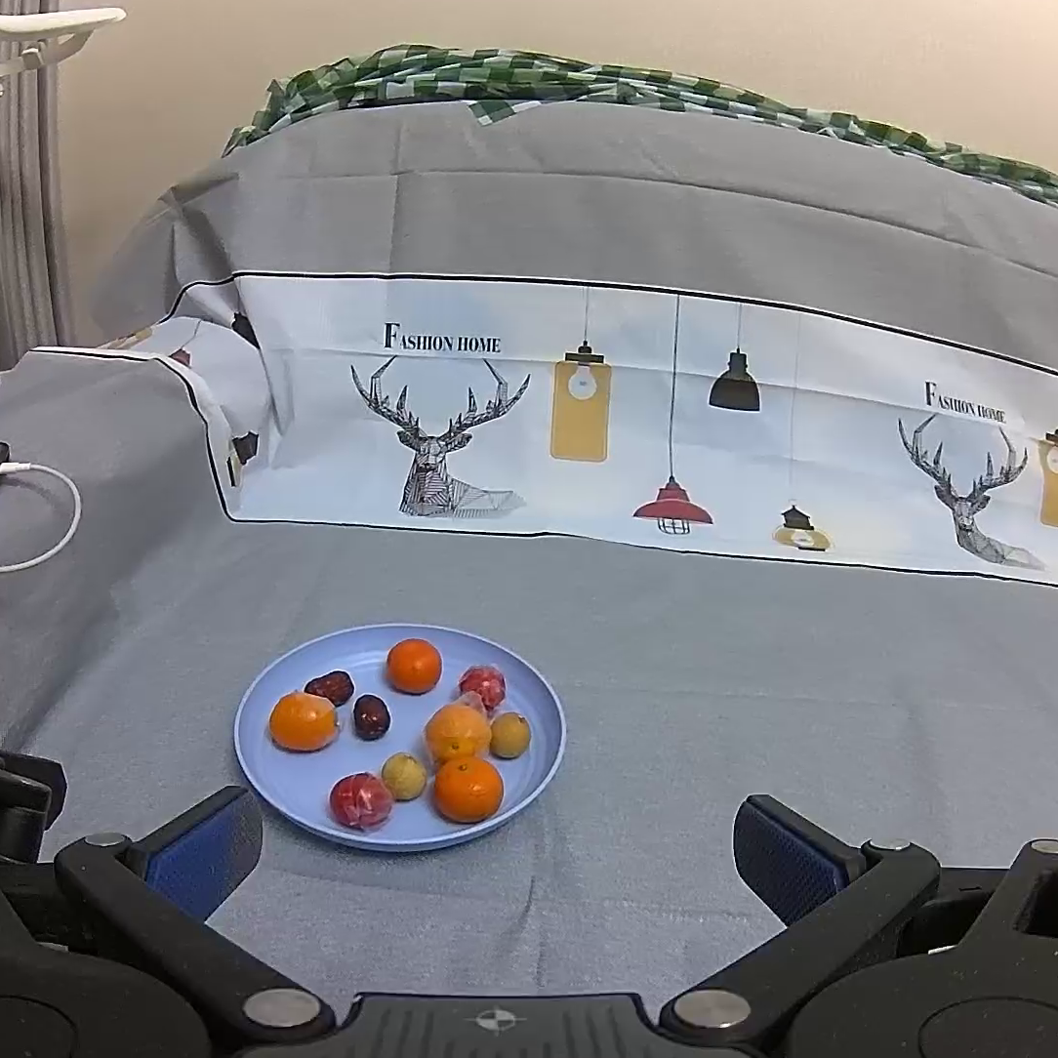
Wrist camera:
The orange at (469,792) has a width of 3.7cm.
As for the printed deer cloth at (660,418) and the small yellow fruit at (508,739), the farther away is the printed deer cloth.
